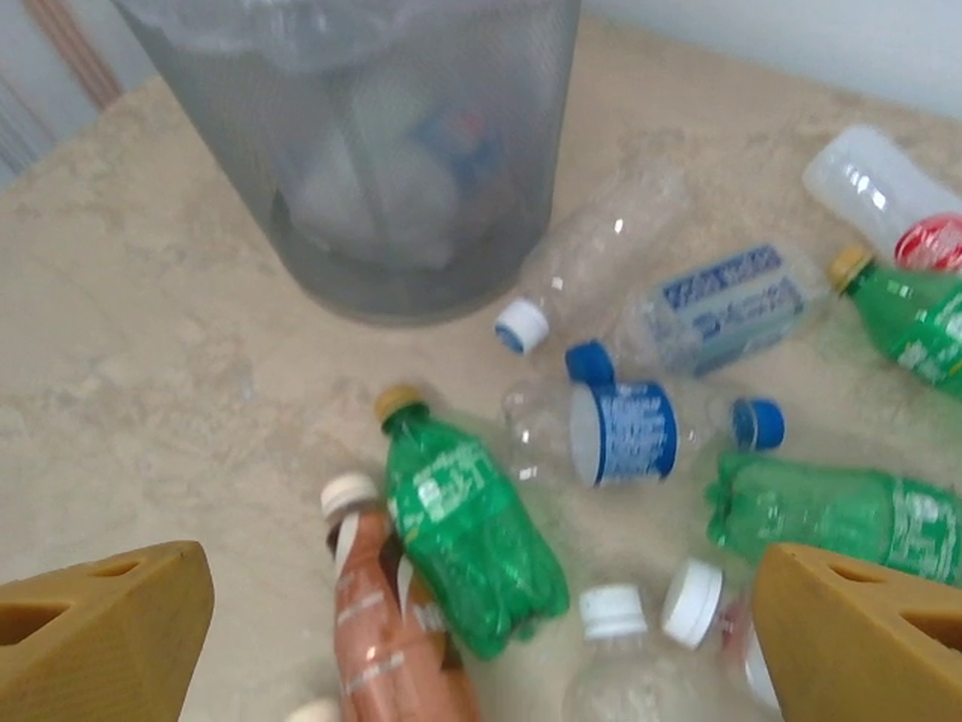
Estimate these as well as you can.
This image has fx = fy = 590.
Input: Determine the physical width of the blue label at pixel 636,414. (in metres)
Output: 0.040 m
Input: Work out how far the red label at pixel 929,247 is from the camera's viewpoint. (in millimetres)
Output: 376 mm
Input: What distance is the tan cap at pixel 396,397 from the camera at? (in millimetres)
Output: 358 mm
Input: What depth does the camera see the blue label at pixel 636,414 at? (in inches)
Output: 12.1 in
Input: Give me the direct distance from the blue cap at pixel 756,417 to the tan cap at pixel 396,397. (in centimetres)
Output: 20.8 cm
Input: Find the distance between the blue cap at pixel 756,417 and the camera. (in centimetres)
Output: 33.1 cm
